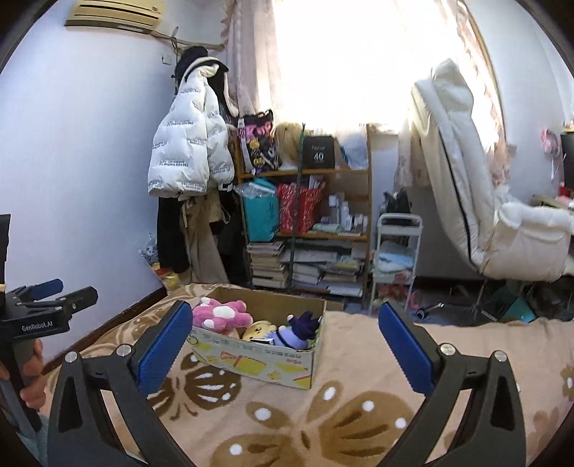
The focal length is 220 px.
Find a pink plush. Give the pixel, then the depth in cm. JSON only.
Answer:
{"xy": [221, 316], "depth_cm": 36.1}

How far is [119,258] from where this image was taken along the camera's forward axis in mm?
1050

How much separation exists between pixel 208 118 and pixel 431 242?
1437mm

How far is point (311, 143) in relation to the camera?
991 mm

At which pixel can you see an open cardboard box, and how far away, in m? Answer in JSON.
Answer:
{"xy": [258, 365], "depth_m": 0.327}

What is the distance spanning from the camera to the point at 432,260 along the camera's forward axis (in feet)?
3.84

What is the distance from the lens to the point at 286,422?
0.869 feet

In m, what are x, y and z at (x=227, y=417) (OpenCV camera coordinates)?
(-0.098, 0.298, 0.270)

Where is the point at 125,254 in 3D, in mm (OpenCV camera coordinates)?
(-971, 97, 1087)

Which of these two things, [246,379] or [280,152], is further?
[280,152]

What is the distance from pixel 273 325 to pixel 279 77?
1.29 metres

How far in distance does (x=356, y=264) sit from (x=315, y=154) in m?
0.60

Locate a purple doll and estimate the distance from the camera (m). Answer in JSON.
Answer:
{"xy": [300, 331], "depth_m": 0.357}

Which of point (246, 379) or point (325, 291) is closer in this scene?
point (246, 379)

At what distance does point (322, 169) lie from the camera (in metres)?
1.02

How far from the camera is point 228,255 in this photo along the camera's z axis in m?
1.37

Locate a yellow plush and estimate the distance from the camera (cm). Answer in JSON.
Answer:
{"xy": [259, 329], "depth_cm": 42.2}

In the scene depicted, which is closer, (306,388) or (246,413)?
(246,413)

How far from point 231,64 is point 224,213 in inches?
40.35

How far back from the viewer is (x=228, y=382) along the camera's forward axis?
342mm

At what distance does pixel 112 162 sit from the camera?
0.94 meters
